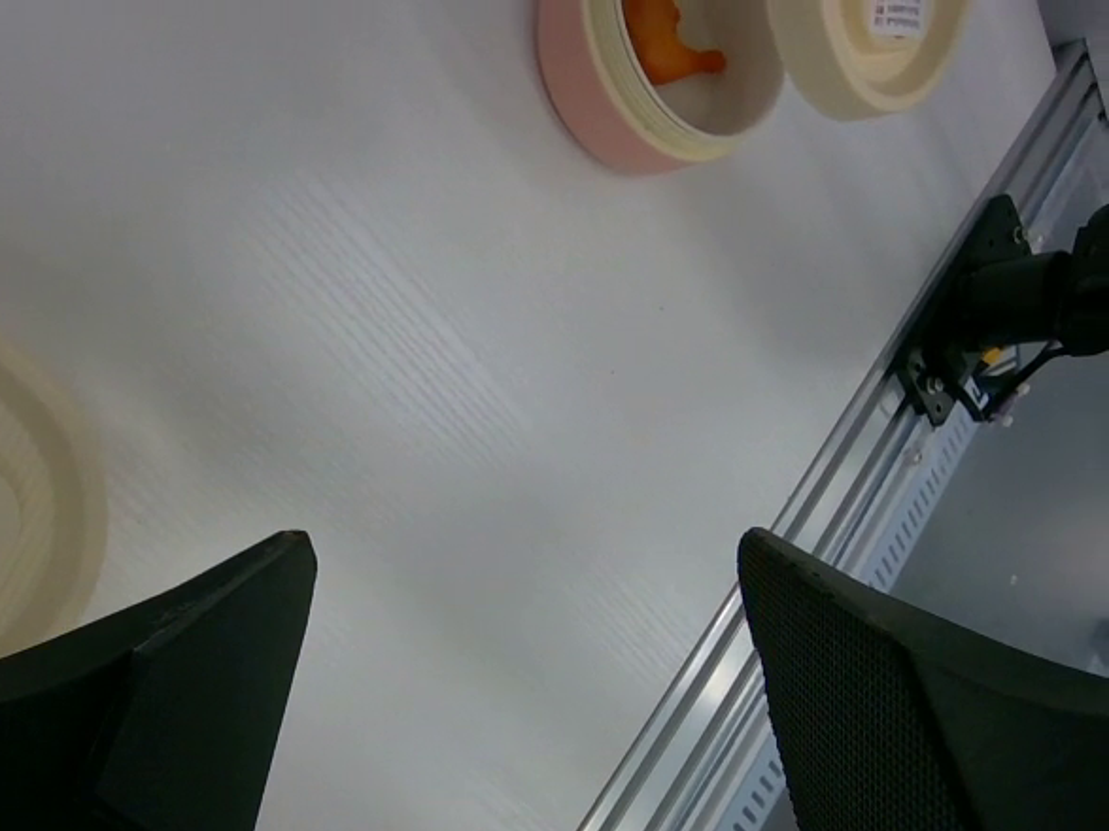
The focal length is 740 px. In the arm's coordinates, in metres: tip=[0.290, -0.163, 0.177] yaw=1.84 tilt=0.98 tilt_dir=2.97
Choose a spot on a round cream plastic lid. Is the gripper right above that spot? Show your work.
Round cream plastic lid: at (864, 57)
Spot straight below the gripper: (297, 498)
Gap right in the image ≈ 0.175 m
Gap up in the image ≈ 0.163 m
Image right, in the arm's axes = (cos(yaw), sin(yaw)) = (cos(1.84), sin(1.84)) = (-0.266, 0.964)
Image up, in the arm's axes = (-sin(yaw), cos(yaw)) = (-0.964, -0.266)
Move = gap right * image right + gap up * image up = 0.175 * (-0.266, 0.964) + 0.163 * (-0.964, -0.266) = (-0.204, 0.125) m
Target = tip + move = (0.290, -0.163) + (-0.204, 0.125) = (0.086, -0.038) m
Distance to move = sqrt((-0.204)^2 + 0.125^2) = 0.239 m
Lined up (within 0.02 m)? 0.239 >= 0.02, so no
